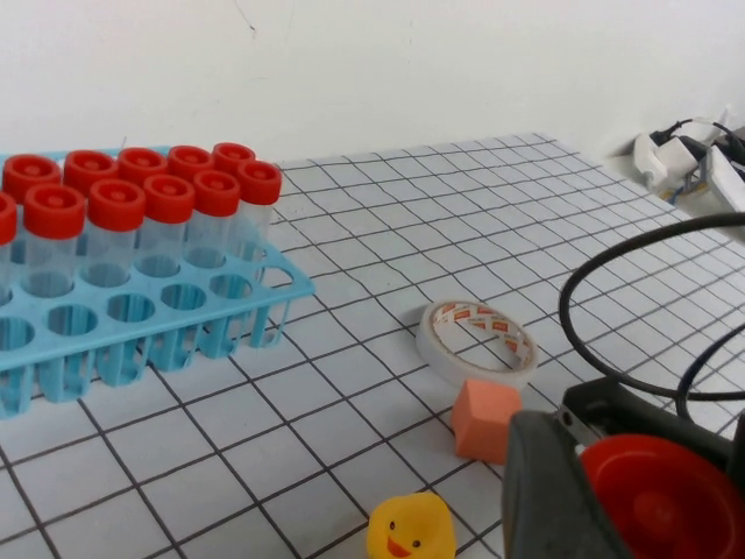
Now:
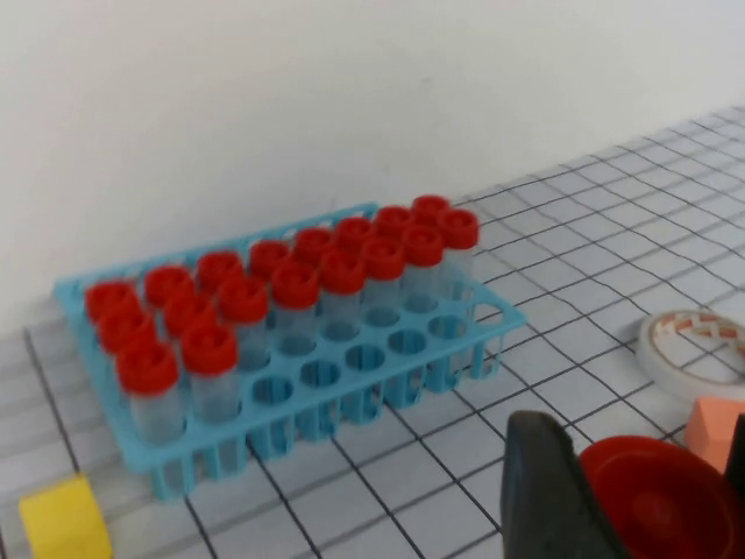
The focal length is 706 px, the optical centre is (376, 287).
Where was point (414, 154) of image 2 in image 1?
[223, 105]
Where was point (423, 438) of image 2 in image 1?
[187, 405]
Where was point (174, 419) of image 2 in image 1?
out of view
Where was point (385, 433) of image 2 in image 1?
[144, 397]
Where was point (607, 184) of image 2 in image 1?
[412, 179]
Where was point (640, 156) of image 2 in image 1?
[446, 159]
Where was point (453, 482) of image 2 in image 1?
[214, 453]
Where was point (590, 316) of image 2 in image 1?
[378, 297]
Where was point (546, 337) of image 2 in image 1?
[333, 312]
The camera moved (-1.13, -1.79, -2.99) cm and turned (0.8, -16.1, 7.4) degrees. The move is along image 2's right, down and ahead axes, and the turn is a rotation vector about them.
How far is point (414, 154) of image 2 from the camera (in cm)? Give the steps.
Match in image 1: (223, 105)
Lens distortion: small
Without the rotation = (223, 105) rotated by (-0.8, 16.1, -7.4) degrees = (403, 128)
Shift in y = 128 - 154 = -26 px
Pixels from centre = 128 - 287 = -159 px
Depth = (focal length × move down - pixels from centre × move ahead) / shift = (706 × (-1.79) - (-159) × (-2.99)) / (-26) = (-1263.74 - 475.41) / (-26) = -1739.15 / (-26) = 66.9 cm
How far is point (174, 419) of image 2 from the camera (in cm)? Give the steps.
Match in image 1: out of view, so can't triangulate
Estimated depth ≈ 39.2 cm
